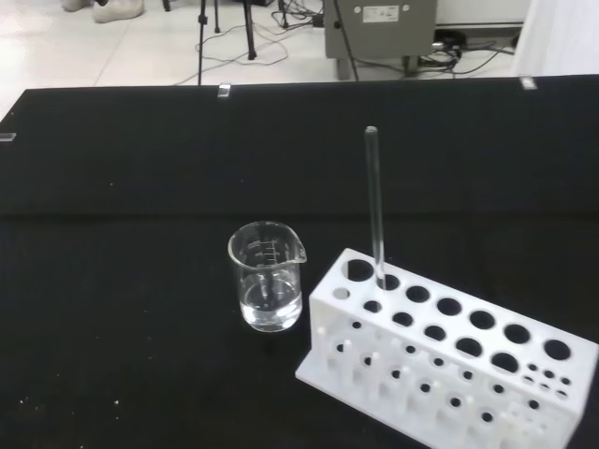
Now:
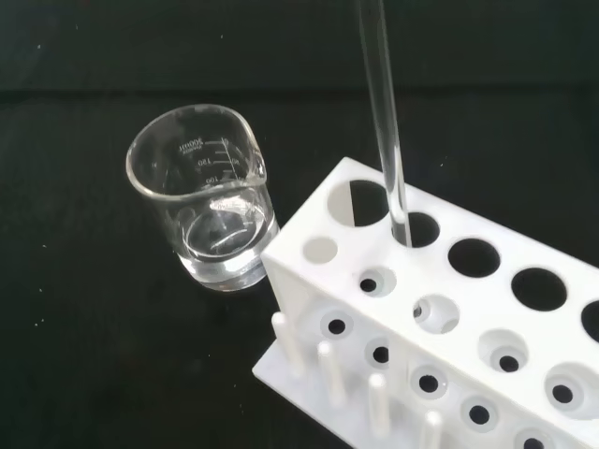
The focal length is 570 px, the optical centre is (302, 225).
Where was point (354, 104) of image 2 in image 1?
[334, 222]
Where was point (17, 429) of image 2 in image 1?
[150, 417]
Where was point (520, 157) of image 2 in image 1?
[435, 253]
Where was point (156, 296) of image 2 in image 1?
[226, 337]
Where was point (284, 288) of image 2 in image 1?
[320, 316]
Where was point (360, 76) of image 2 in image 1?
[335, 205]
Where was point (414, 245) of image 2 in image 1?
[387, 289]
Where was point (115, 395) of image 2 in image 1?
[211, 393]
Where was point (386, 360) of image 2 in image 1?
[371, 364]
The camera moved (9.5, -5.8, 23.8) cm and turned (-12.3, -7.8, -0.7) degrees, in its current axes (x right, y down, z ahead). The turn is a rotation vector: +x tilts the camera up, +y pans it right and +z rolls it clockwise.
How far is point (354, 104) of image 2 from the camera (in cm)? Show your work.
In image 1: (334, 222)
Lens distortion: small
Without the rotation = (334, 222) rotated by (12.3, 7.8, 0.7) degrees = (416, 97)
Parallax in x = 416 - 354 = 62 px
Pixels from centre = 416 - 302 = 114 px
Depth = (focal length * move right - pixels from centre * move ahead) / parallax = (570 * 9.5 - 114 * 23.8) / 62 = (5415 - 2713.2) / 62 = 2701.8 / 62 = 43.6 cm
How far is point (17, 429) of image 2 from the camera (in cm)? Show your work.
In image 1: (150, 417)
Lens distortion: small
Without the rotation = (150, 417) rotated by (12.3, 7.8, 0.7) degrees = (234, 284)
Parallax in x = 234 - 17 = 217 px
Pixels from centre = 234 - 302 = -68 px
Depth = (focal length * move right - pixels from centre * move ahead) / parallax = (570 * 9.5 - (-68) * 23.8) / 217 = (5415 - (-1618.4)) / 217 = 7033.4 / 217 = 32.4 cm
